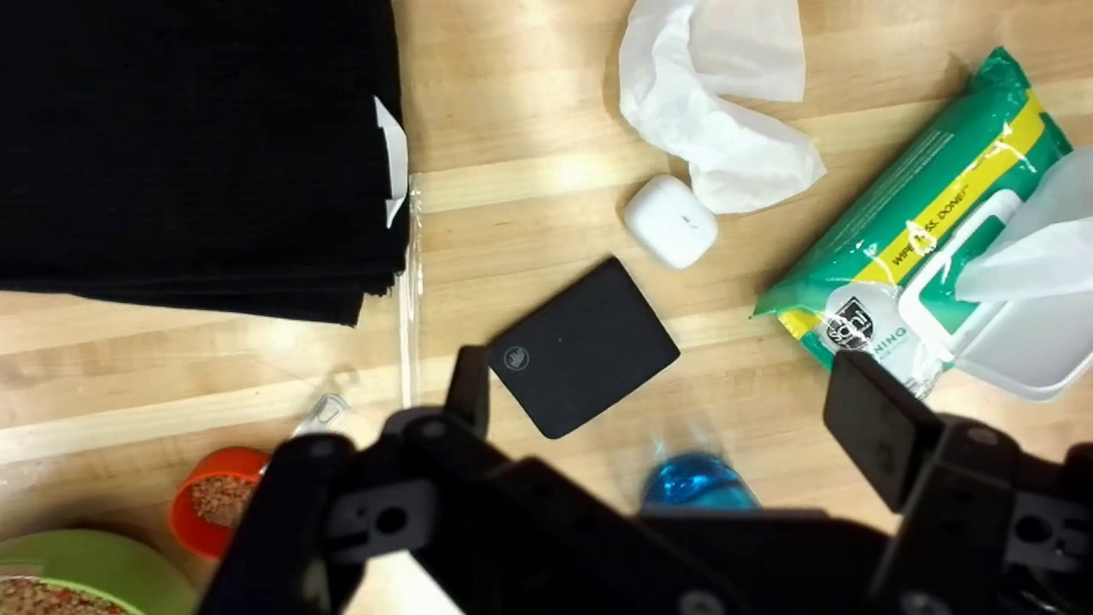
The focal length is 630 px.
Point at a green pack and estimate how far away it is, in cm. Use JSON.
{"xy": [913, 226], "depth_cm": 41.3}
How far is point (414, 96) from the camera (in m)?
0.40
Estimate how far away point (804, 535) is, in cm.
9.2
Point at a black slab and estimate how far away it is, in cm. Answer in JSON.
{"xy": [590, 351], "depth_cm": 45.2}
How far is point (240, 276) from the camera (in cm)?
40.3
